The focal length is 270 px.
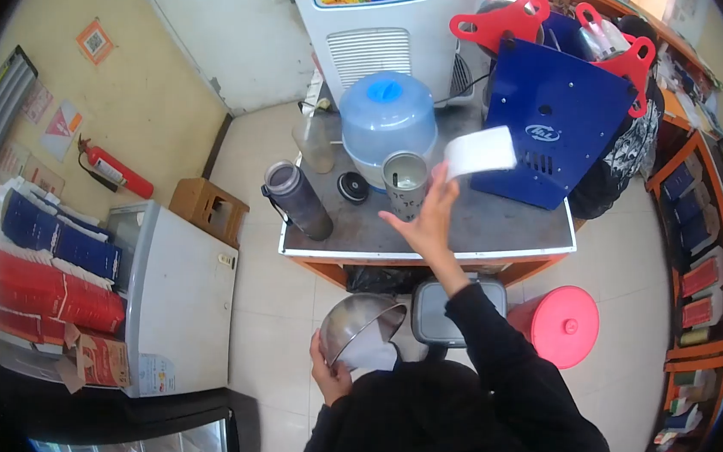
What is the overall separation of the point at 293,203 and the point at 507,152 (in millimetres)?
394

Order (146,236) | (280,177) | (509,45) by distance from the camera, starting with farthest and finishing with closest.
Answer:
(146,236) > (280,177) > (509,45)

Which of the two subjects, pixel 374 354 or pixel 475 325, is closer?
pixel 475 325

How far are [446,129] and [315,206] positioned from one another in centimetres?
47.0

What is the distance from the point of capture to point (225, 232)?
1.531m

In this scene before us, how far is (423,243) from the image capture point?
0.436 m

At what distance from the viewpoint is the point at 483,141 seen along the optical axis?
0.372 meters

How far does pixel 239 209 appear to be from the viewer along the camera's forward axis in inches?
65.67

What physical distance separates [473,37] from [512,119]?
0.537ft

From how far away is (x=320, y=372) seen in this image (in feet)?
1.355

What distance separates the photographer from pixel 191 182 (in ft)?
4.258

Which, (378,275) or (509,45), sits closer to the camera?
(509,45)

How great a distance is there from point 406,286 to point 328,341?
0.834 meters

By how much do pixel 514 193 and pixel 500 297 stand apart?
457 millimetres

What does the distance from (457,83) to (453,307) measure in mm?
679

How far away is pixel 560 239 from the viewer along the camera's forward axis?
1.783 feet

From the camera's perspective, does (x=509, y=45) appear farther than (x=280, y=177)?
No

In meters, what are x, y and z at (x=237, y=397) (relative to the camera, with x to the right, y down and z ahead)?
(-0.765, 1.066, 1.250)

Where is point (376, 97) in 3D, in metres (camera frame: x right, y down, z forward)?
(0.030, -0.259, 0.488)

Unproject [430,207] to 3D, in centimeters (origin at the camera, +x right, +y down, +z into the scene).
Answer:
(11.3, -2.9, 42.8)

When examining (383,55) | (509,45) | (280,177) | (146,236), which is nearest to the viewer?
(509,45)

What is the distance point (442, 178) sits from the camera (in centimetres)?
41.1

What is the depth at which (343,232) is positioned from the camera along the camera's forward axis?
669 millimetres
